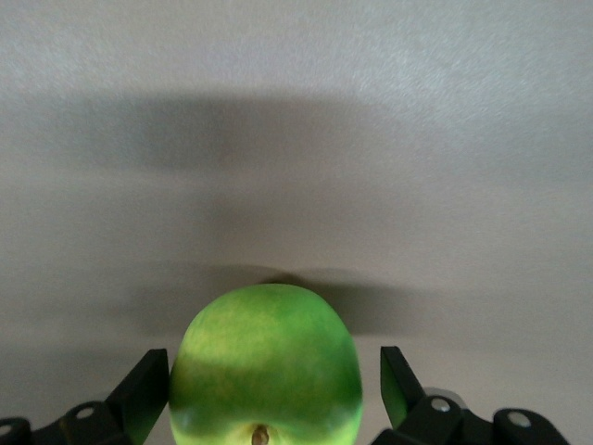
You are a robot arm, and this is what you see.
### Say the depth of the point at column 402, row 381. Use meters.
About 0.119m.

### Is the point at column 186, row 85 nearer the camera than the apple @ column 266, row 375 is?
No.

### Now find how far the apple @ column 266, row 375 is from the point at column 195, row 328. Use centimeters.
Just about 3.6cm.

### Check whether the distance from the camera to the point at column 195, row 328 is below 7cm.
No.

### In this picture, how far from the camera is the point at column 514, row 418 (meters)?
Depth: 0.095m.

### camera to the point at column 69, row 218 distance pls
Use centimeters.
The point at column 69, row 218 sits about 17.5cm away.

